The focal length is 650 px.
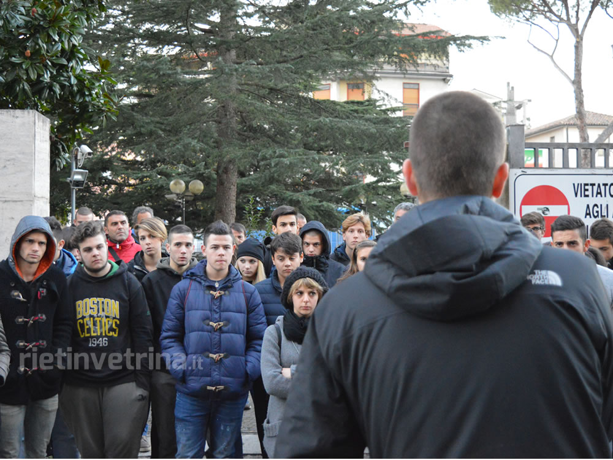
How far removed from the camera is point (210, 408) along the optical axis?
488 centimetres

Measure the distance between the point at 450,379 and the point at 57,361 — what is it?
163 inches

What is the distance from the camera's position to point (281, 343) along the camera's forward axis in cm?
469

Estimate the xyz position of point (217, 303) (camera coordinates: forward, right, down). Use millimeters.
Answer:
(4945, -675, 563)

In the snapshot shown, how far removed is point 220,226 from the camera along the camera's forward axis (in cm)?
528

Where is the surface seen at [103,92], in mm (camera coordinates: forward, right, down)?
(8617, -2689, -1819)

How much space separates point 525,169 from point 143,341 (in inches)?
173

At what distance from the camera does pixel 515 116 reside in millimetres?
30250

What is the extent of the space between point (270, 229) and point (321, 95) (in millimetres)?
39000

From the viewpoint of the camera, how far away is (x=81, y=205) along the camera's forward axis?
20297 millimetres

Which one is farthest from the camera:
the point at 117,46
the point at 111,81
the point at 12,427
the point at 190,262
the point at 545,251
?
the point at 117,46

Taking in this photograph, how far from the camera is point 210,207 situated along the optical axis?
874 inches

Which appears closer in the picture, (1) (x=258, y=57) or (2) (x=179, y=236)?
(2) (x=179, y=236)

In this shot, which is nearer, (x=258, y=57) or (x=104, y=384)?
(x=104, y=384)

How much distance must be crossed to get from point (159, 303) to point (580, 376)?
4458mm

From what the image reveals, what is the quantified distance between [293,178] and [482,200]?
59.4ft

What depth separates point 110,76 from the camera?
8.69 m

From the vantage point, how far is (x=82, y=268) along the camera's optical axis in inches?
206

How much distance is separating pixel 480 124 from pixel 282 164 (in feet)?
55.2

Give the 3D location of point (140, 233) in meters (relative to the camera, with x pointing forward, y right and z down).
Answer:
(5.94, -1.52, 0.04)

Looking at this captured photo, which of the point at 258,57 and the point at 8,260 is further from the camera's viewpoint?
the point at 258,57

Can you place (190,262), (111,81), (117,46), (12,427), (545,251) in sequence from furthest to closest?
(117,46) > (111,81) > (190,262) > (12,427) > (545,251)

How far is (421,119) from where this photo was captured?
149 cm
